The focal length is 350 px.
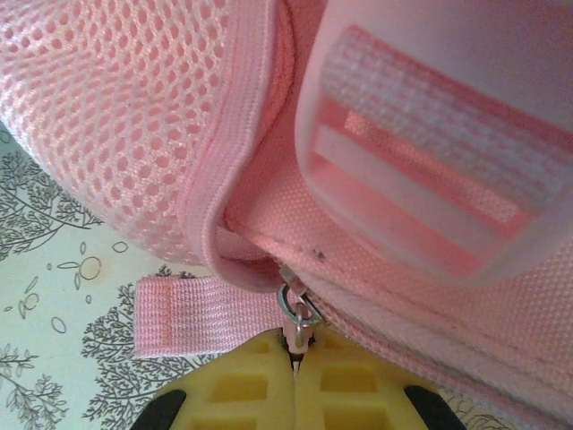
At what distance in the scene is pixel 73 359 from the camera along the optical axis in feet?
0.400

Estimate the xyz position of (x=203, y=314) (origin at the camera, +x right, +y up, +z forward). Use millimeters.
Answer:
(-29, -34, 119)

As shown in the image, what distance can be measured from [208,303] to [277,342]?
46 mm

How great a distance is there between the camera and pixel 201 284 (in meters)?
0.123

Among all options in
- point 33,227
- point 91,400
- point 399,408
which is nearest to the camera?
point 399,408

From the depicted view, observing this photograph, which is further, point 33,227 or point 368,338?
point 33,227

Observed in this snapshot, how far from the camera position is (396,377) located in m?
0.065

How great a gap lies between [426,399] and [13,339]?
0.145m

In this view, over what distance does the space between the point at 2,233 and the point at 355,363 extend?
155mm

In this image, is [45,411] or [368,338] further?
[45,411]

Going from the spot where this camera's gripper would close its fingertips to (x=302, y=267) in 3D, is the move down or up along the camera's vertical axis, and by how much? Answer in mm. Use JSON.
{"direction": "up", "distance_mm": 27}

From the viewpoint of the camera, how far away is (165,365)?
0.116 metres

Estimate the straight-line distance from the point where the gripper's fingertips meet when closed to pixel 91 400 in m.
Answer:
0.076

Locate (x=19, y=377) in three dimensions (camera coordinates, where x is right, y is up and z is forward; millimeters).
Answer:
(-96, -58, 123)

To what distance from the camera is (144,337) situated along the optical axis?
120mm

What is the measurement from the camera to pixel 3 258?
141mm

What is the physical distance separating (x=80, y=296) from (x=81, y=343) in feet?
0.057

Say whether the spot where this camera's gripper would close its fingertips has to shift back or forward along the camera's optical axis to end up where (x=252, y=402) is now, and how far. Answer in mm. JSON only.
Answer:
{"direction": "back", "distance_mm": 35}

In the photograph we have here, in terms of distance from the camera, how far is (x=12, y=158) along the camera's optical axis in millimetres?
159

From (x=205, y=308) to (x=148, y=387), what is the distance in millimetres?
31

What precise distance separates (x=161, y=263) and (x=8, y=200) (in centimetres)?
8.3

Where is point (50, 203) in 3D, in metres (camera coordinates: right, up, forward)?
(-0.101, 0.005, 0.147)

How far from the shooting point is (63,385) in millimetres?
119

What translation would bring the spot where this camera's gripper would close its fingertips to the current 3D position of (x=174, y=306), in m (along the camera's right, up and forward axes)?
(-0.041, 0.003, 0.029)

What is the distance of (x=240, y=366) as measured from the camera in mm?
71

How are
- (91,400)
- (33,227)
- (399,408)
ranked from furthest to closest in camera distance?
(33,227)
(91,400)
(399,408)
